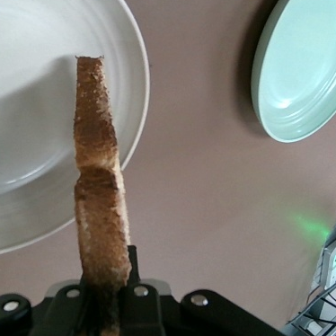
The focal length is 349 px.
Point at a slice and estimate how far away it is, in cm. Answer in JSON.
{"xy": [99, 202], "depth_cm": 11.9}
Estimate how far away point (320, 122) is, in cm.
41.7
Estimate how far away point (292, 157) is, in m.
0.47
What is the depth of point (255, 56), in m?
0.33
